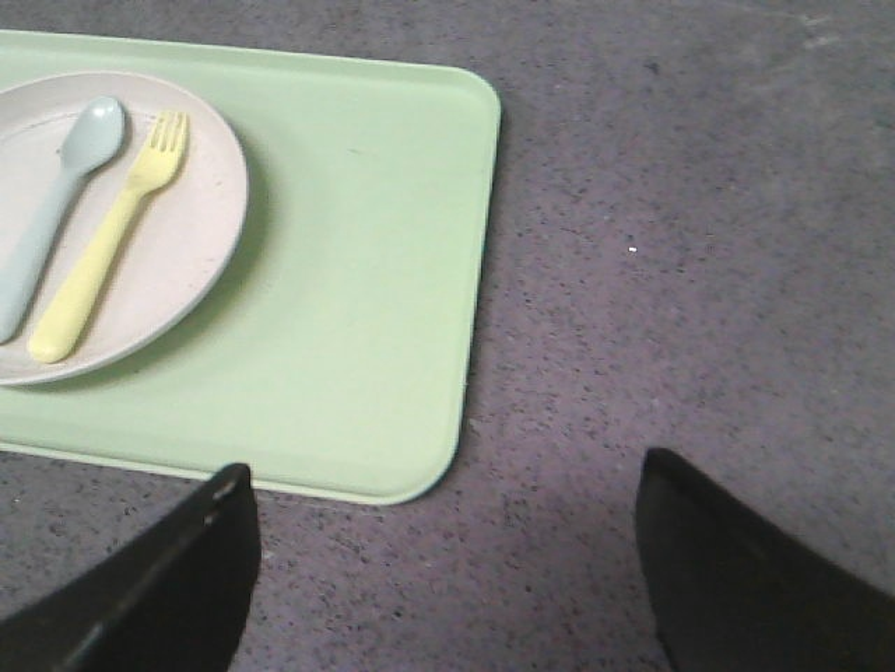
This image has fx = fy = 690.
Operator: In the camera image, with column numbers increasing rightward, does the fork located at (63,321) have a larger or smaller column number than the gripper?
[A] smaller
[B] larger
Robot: A
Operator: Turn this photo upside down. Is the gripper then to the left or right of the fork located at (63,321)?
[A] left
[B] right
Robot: A
